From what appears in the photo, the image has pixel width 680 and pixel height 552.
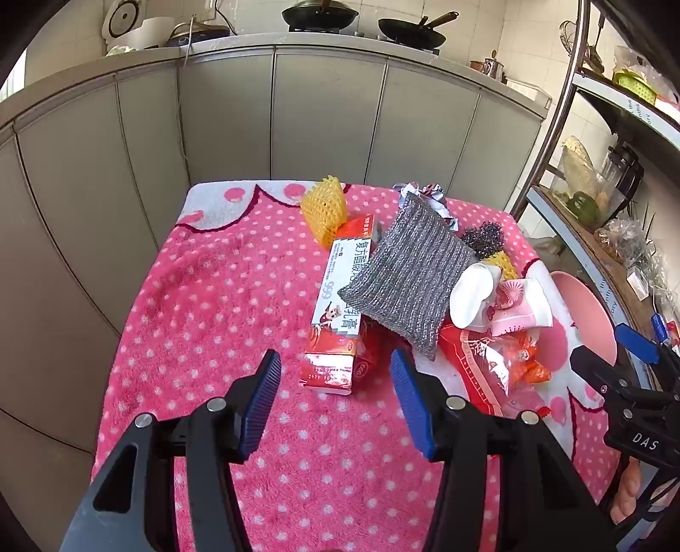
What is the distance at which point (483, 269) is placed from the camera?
0.554ft

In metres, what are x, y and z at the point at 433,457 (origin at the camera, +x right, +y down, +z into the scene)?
(0.029, 0.051, 0.063)

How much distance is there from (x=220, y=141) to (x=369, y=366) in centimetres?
104.2

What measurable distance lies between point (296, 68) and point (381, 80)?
0.30m

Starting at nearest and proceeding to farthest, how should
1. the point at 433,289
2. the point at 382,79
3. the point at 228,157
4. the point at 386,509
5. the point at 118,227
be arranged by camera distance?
the point at 386,509, the point at 433,289, the point at 118,227, the point at 382,79, the point at 228,157

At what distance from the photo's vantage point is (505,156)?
0.90 meters

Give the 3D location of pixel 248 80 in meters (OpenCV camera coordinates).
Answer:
(-0.316, -0.738, 0.669)

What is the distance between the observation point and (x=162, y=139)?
0.66m

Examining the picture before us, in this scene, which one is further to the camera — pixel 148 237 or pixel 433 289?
pixel 148 237

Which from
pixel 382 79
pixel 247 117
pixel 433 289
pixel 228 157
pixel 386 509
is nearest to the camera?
pixel 386 509

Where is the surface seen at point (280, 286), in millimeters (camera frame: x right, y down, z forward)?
(-52, -2, 234)

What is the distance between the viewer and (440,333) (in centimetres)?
20.2

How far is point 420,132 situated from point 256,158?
66.6 cm

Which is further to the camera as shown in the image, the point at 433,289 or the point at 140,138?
the point at 140,138

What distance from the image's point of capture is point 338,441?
153 mm

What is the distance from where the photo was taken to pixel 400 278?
202 millimetres

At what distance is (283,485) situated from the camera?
127mm

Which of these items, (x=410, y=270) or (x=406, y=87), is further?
(x=406, y=87)

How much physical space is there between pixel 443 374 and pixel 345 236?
149mm

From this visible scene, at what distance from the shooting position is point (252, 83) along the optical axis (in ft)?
2.23

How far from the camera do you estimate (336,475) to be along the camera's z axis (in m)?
0.14

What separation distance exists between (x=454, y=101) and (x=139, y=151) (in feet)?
3.67

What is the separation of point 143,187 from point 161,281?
27.23 inches
